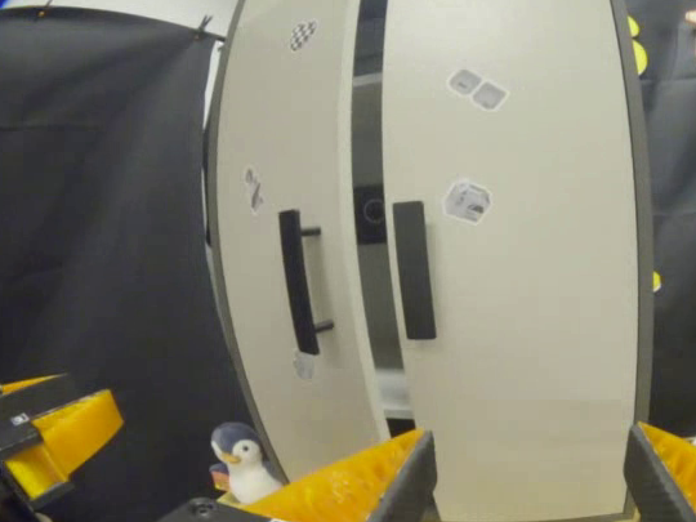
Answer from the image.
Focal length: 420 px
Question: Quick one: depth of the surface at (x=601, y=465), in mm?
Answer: 149 millimeters

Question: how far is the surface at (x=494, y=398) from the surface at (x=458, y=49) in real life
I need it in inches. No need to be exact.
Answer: 7 inches

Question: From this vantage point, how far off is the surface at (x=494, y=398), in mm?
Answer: 164 millimeters

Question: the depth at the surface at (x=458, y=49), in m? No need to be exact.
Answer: 0.15 meters

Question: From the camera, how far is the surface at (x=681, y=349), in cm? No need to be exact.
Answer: 29 centimeters

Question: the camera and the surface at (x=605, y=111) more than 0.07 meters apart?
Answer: Yes

